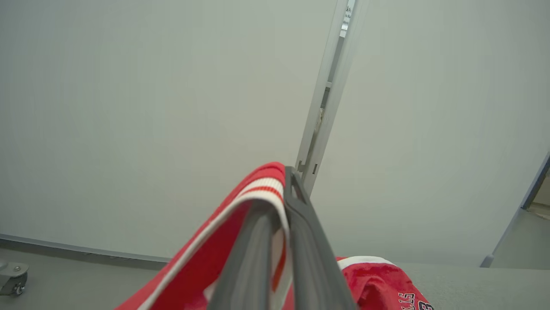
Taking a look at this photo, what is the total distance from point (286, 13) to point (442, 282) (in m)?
0.76

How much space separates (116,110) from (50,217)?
411mm

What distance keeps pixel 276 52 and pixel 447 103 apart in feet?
1.91

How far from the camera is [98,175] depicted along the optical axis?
1.988 ft

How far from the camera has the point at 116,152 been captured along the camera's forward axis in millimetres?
598

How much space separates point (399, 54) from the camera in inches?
24.42

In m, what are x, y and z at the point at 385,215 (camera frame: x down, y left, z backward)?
(0.227, -0.409, -0.772)

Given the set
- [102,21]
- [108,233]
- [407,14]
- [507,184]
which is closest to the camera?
[102,21]

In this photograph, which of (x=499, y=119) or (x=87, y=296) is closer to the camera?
(x=87, y=296)

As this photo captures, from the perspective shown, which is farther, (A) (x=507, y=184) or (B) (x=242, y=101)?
(A) (x=507, y=184)

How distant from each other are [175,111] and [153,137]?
0.324 feet

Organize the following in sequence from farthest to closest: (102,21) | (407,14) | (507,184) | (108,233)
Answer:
1. (507,184)
2. (108,233)
3. (407,14)
4. (102,21)

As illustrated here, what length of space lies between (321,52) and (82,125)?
0.70 metres

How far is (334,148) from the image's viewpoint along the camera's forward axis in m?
0.68

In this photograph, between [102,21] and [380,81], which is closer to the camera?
[102,21]

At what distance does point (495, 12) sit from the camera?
2.015 ft

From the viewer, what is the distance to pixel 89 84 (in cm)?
54.2

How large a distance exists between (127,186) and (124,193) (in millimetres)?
28

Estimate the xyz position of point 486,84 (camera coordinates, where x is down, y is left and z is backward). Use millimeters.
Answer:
(-236, -712, -677)

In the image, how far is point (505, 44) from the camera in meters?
0.65

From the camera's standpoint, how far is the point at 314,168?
69.6 cm

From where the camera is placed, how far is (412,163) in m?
0.73

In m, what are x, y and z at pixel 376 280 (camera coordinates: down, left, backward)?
(0.189, -0.152, -0.310)
